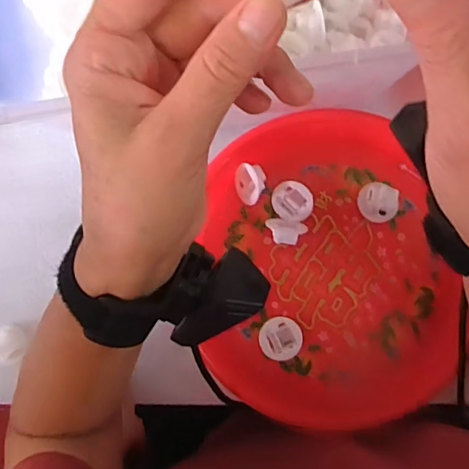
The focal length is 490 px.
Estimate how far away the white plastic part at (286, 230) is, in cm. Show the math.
Opposite edges: (265, 222), (307, 231)
True size ~ 3.5 cm
Size in the image = sqrt((307 - 265)**2 + (231 - 222)**2) = 43 px
Depth = focal length * true size / size in the image = 490 * 3.5 / 43 = 39.9 cm
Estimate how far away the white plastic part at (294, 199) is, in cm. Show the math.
Opposite edges: (271, 201), (313, 201)
True size ~ 3.4 cm
Size in the image = 313 - 271 = 42 px
Depth = focal length * true size / size in the image = 490 * 3.4 / 42 = 39.7 cm
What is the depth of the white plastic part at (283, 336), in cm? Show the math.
Opposite edges: (280, 316), (280, 361)
True size ~ 3.6 cm
Size in the image = 361 - 316 = 45 px
Depth = focal length * true size / size in the image = 490 * 3.6 / 45 = 39.2 cm
